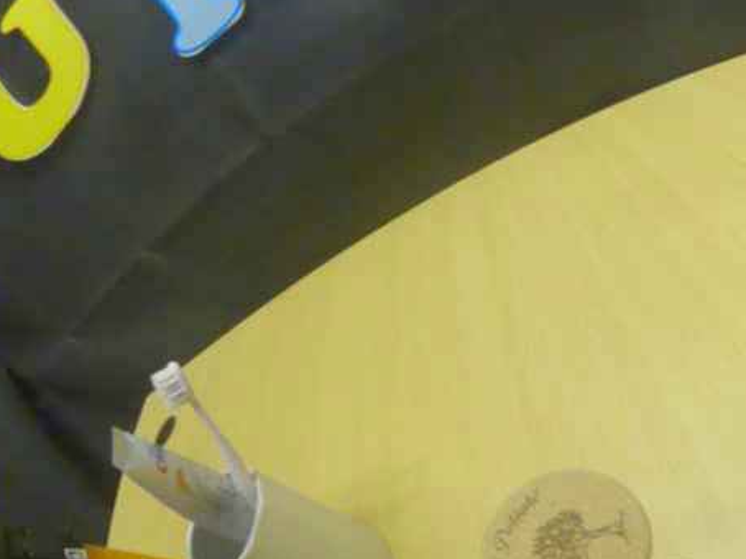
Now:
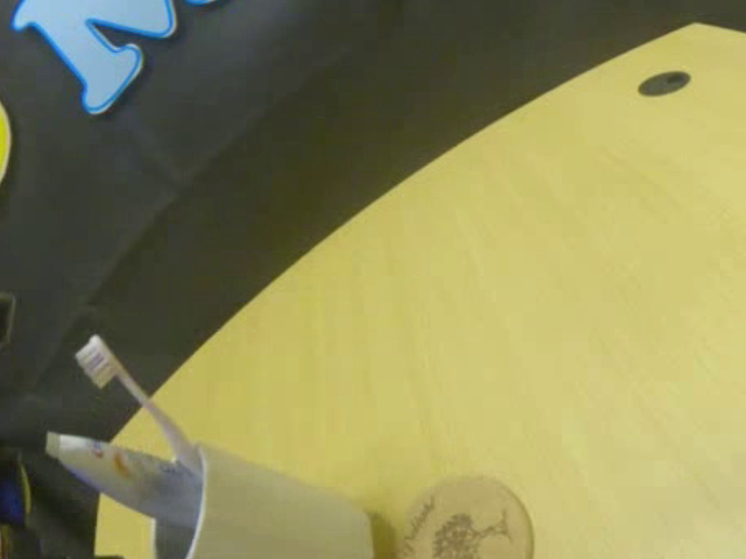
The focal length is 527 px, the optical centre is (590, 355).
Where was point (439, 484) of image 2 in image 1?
[543, 477]
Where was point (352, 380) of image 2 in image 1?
[441, 354]
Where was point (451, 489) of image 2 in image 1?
[557, 483]
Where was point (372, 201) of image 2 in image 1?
[466, 177]
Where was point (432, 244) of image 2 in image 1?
[537, 224]
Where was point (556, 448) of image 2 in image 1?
[674, 442]
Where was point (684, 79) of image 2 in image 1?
out of view
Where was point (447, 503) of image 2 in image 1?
[553, 498]
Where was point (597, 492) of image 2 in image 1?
[717, 491]
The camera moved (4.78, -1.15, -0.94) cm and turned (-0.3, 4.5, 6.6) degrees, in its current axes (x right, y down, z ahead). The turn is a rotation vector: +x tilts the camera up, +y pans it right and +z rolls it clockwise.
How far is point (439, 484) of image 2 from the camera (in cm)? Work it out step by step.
In image 1: (543, 477)
Lens distortion: too large to triangulate
Estimated depth ≈ 30.4 cm
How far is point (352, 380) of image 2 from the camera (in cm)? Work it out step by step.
In image 1: (441, 354)
Lens distortion: too large to triangulate
Estimated depth ≈ 40.6 cm
